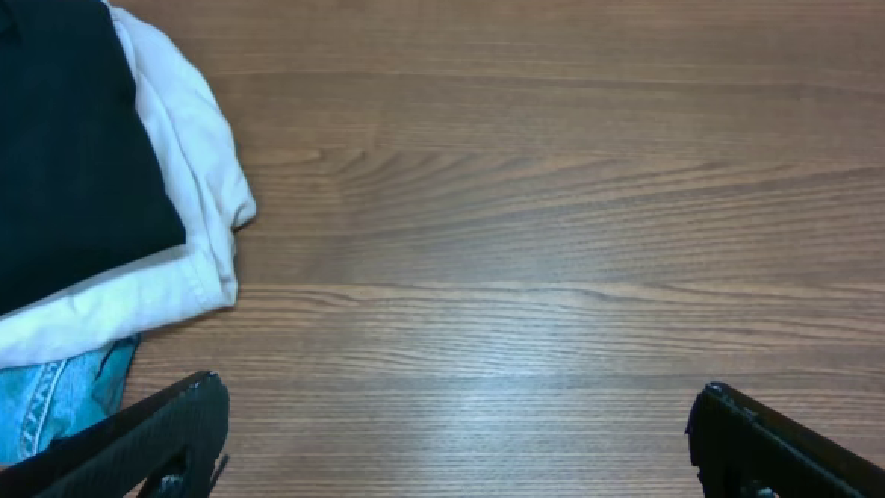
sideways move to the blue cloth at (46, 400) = Left by 252 millimeters
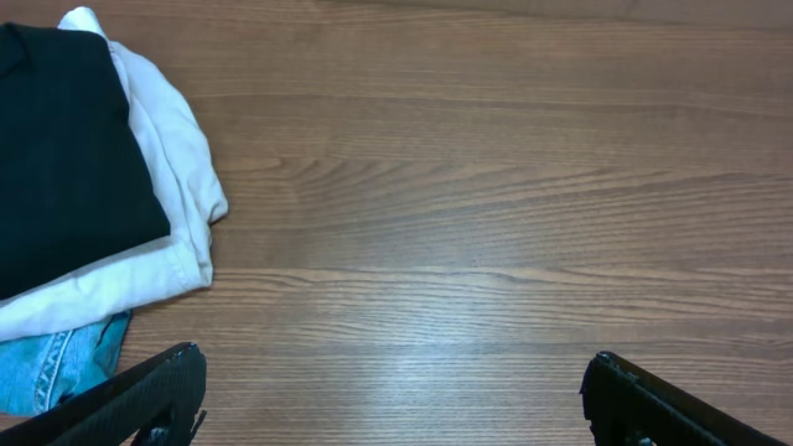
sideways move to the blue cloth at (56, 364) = Left by 251 millimeters
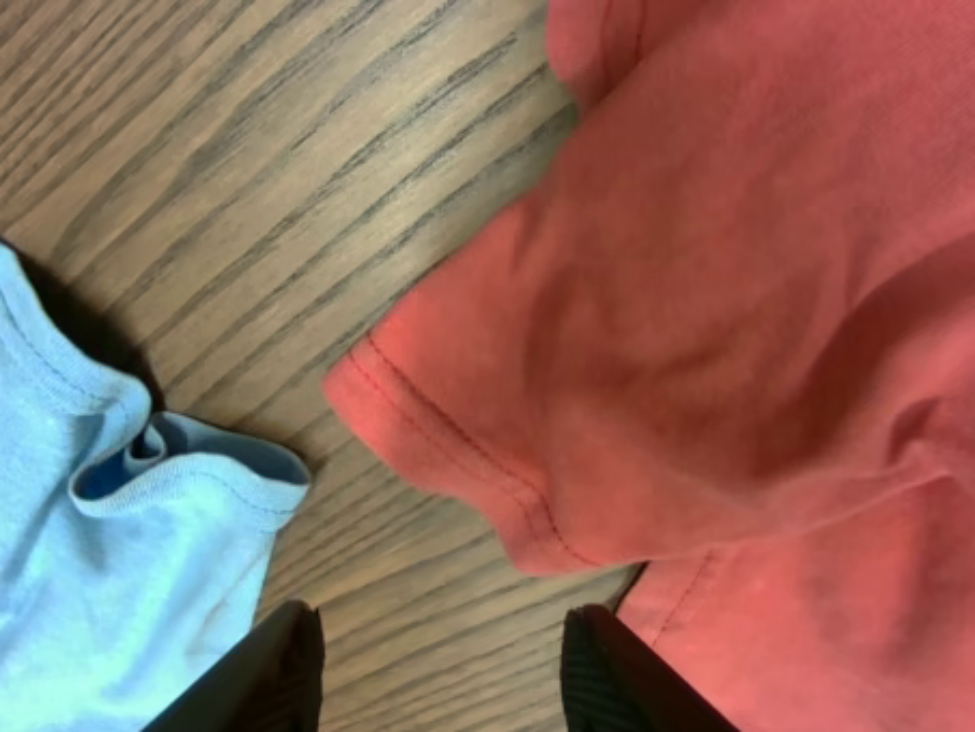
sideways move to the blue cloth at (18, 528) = Left by 115 millimeters
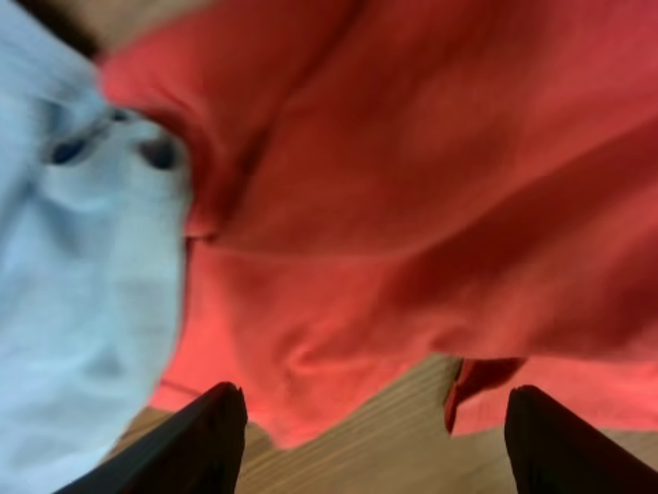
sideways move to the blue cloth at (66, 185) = Left by 90 millimeters
